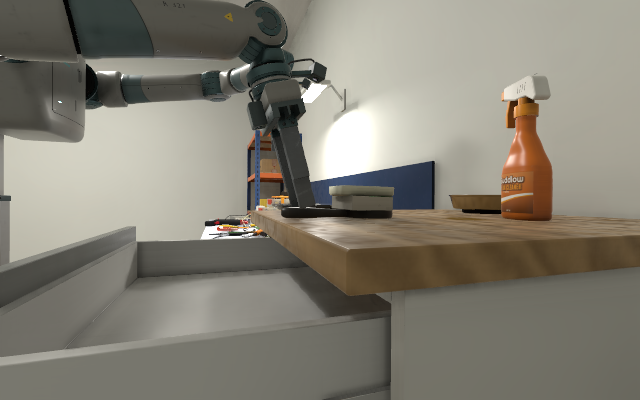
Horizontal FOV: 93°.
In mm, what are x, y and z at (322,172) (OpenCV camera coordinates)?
(18, -193, 2155)

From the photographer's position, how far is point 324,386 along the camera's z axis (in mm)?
233

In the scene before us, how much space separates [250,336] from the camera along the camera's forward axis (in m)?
0.215

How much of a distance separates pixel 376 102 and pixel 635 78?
95.9 cm

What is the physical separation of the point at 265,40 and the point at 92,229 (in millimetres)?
3295

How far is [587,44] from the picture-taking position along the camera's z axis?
60.4 cm

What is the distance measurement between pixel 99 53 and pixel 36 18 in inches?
2.23

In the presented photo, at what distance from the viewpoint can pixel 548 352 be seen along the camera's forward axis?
26.1 centimetres

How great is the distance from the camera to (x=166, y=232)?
3.128 meters

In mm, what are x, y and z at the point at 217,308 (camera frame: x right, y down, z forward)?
(-159, 168, 476)

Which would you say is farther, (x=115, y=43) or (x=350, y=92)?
(x=350, y=92)

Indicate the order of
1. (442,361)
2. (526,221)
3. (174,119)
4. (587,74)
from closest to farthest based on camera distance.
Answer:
1. (442,361)
2. (526,221)
3. (587,74)
4. (174,119)

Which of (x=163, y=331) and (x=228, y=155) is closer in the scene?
(x=163, y=331)

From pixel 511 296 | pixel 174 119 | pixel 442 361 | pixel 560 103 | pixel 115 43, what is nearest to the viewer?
pixel 442 361

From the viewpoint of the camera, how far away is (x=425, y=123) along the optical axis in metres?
1.079

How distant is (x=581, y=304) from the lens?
27.3cm

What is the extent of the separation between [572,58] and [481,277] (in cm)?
66.6

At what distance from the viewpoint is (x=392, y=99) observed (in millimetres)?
1286

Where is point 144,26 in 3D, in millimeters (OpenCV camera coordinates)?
(-201, -199, 353)

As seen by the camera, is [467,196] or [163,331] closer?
[163,331]

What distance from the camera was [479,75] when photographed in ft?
2.806

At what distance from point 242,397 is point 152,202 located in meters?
3.304

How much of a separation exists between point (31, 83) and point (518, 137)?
1.001 metres
